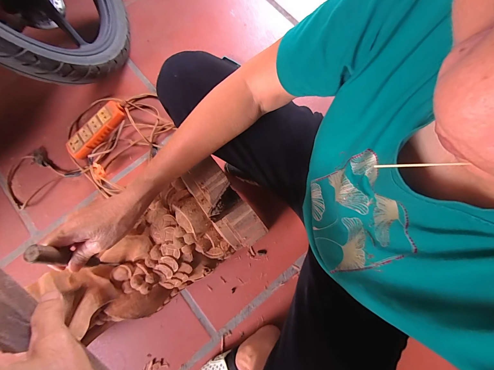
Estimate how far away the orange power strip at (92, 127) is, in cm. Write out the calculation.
Edge pixels: (70, 154), (121, 105)
True size ≈ 20.0 cm
Apparent size = √((121 − 70)² + (154 − 105)²) = 71 px
Focal length ≈ 250 px
Depth = focal length × true size ÷ apparent size = 250 × 20.0 ÷ 71 = 70.4 cm
